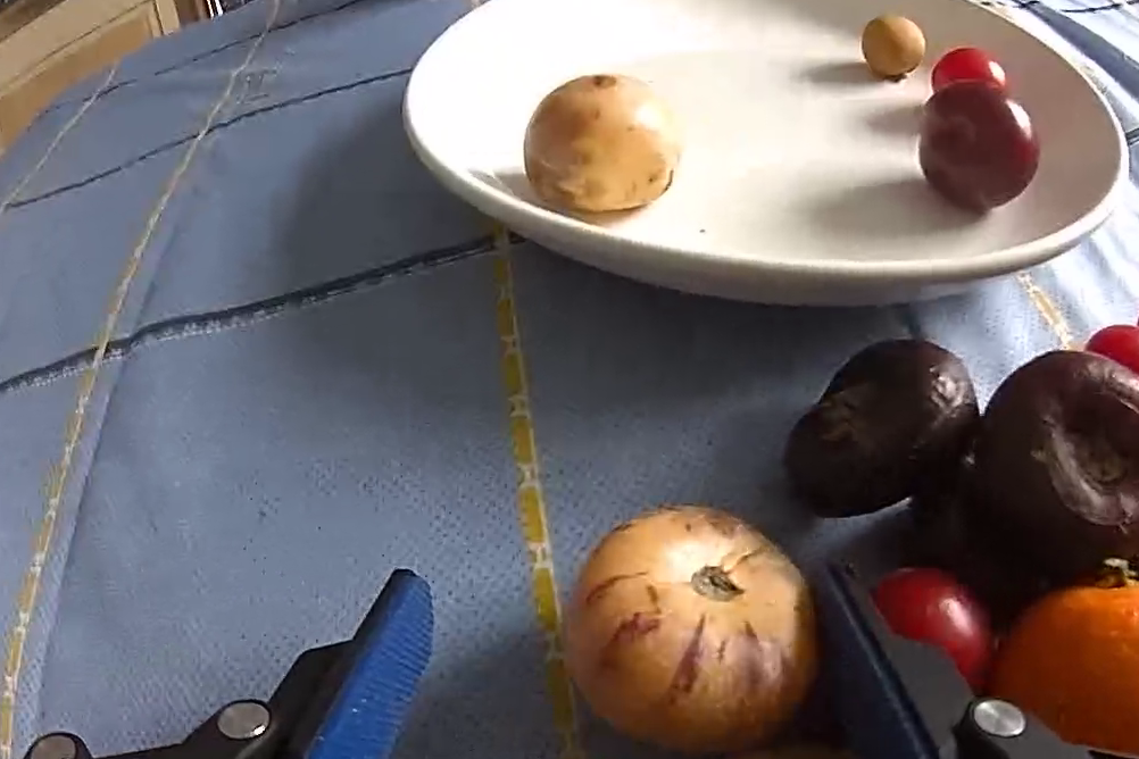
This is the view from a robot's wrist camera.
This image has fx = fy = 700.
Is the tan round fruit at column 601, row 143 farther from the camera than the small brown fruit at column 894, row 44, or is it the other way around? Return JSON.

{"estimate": "small brown fruit"}

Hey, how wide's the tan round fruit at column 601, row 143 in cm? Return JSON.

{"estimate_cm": 4.3}

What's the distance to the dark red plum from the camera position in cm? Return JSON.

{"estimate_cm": 17.3}

